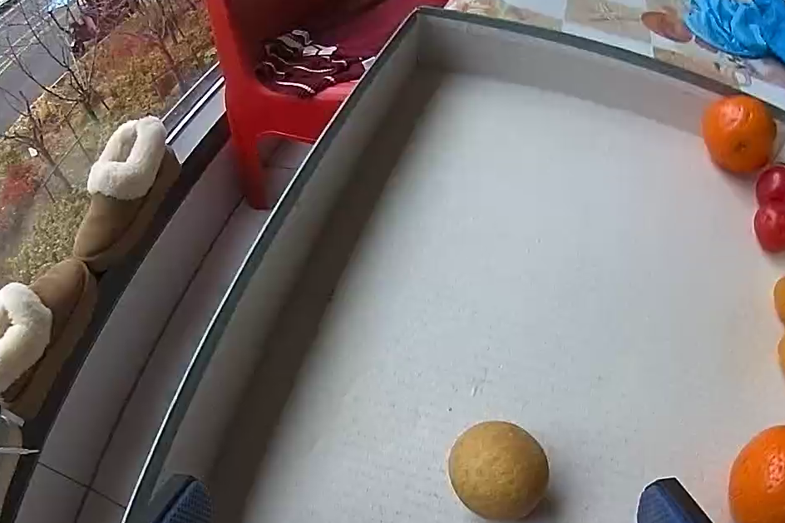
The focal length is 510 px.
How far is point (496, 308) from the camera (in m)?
0.174
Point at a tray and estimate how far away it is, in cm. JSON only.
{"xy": [284, 214], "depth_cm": 15.5}
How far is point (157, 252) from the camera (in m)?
0.756
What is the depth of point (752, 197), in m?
0.205
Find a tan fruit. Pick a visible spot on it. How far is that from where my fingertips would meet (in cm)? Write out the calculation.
Where the fingertips would meet: pixel (421, 465), depth ≈ 13.1 cm
Tan fruit: pixel (498, 469), depth ≈ 12.1 cm
Forward = object depth - fingertip depth = 12.1 - 13.1 = -1.0 cm
Right of the fingertips ≈ 1.9 cm
Down from the fingertips ≈ -0.1 cm
Distance = √(forward² + right² + down²) = √((-1.0)² + 1.9² + (-0.1)²) = 2.1 cm
